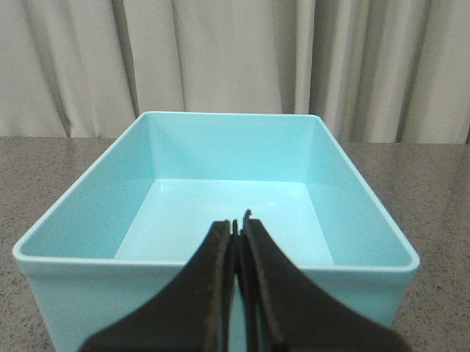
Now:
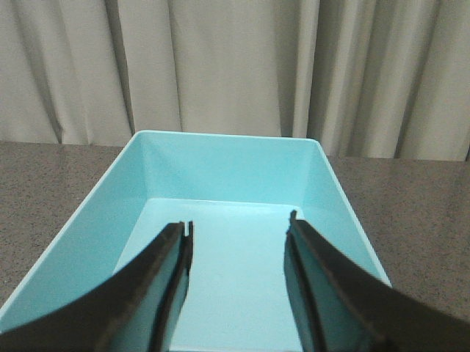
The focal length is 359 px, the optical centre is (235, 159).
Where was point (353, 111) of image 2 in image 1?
[354, 99]
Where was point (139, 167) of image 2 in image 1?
[147, 147]
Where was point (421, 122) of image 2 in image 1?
[421, 107]
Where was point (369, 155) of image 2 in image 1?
[371, 139]
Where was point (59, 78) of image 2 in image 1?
[67, 73]
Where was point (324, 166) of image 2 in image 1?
[326, 135]
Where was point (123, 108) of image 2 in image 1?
[129, 101]
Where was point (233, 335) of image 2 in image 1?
hidden
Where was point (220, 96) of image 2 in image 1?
[223, 86]
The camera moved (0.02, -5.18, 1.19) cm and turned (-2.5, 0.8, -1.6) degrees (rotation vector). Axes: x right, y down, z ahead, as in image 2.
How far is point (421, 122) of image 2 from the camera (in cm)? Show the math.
Match in image 1: (421, 107)
Lens distortion: small
With the camera's turn undone = (421, 107) rotated by (2.5, -0.8, 1.6) degrees = (418, 96)
Parallax in y = 96 - 122 = -26 px
Pixels from centre = 96 - 159 = -63 px
Depth = (focal length · move down - pixels from centre · move ahead) / parallax = (359 · (-5.18) - (-63) · 1.19) / (-26) = (-1859.62 - (-74.97)) / (-26) = -1784.65 / (-26) = 68.6 cm
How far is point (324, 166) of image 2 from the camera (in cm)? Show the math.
Match in image 1: (326, 135)
Lens distortion: small
With the camera's turn undone = (326, 135) rotated by (2.5, -0.8, 1.6) degrees = (322, 122)
Parallax in y = 122 - 166 = -44 px
Pixels from centre = 122 - 159 = -37 px
Depth = (focal length · move down - pixels from centre · move ahead) / parallax = (359 · (-5.18) - (-37) · 1.19) / (-44) = (-1859.62 - (-44.03)) / (-44) = -1815.59 / (-44) = 41.3 cm
